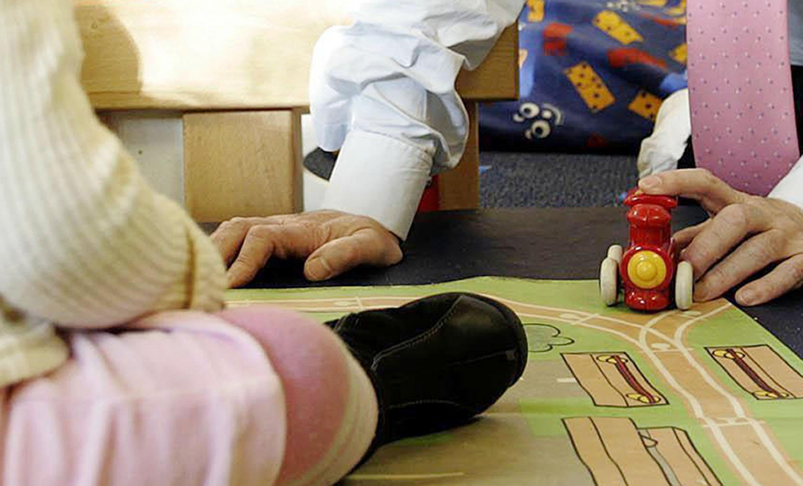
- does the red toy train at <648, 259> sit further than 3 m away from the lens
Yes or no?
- no
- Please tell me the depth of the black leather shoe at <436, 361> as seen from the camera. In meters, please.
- roughly 1.23 m
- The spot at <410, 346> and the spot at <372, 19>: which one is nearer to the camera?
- the spot at <410, 346>
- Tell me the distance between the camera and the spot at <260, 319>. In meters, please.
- roughly 1.06 m
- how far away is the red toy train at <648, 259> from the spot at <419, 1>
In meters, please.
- roughly 0.41 m
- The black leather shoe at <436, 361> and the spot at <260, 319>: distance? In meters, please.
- roughly 0.21 m
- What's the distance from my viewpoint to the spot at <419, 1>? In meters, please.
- roughly 1.77 m
